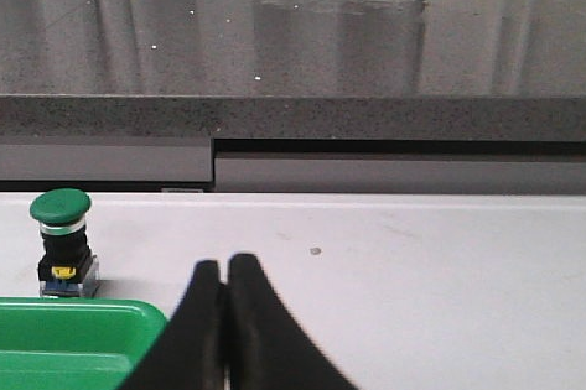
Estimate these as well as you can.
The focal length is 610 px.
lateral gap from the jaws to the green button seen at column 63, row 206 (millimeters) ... left by 105
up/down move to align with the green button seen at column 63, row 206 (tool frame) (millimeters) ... down by 107
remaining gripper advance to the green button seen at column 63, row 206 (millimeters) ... 250
